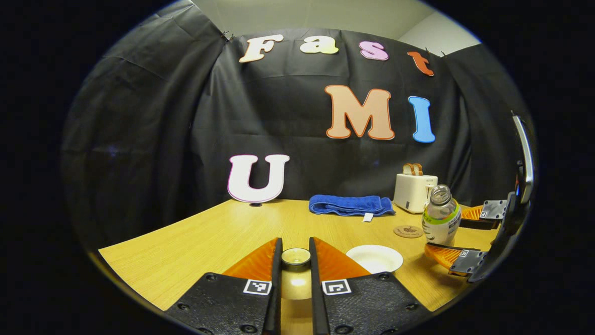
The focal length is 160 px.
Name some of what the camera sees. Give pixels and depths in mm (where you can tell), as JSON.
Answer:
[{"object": "table", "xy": [201, 240], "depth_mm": 269}, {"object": "lid", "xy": [295, 257], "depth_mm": 114}, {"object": "bottle", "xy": [441, 214]}]

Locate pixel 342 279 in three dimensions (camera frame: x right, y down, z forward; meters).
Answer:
(0.029, 0.080, 0.075)

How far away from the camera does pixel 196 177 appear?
2.324 ft

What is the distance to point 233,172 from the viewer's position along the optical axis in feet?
2.463

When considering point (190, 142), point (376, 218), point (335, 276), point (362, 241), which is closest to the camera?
point (335, 276)

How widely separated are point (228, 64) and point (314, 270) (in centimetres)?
120.7

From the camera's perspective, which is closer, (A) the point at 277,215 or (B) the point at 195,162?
(A) the point at 277,215

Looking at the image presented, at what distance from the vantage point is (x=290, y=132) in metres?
0.810

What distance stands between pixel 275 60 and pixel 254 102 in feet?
1.228

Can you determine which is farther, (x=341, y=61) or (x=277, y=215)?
(x=341, y=61)

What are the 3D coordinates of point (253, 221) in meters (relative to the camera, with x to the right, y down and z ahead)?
(-0.129, 0.183, 0.440)

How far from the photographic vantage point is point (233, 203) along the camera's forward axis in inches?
24.44

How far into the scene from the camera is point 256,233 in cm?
35.4

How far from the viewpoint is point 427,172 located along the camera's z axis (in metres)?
0.658

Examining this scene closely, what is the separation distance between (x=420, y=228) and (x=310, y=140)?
64.5 cm

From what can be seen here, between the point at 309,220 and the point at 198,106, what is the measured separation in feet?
2.717

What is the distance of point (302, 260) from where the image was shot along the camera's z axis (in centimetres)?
10.9

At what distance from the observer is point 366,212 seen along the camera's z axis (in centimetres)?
52.0
